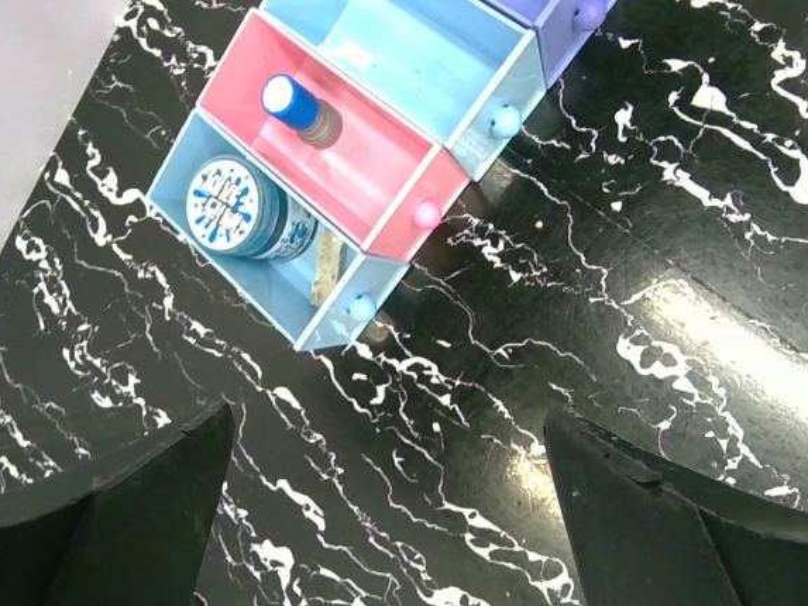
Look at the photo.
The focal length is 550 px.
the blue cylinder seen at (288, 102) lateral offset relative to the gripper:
Left: 0.068 meters.
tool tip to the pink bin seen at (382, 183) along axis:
0.263 meters.
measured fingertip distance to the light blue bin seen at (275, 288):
0.266 meters.
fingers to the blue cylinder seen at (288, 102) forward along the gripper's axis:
0.261 meters.
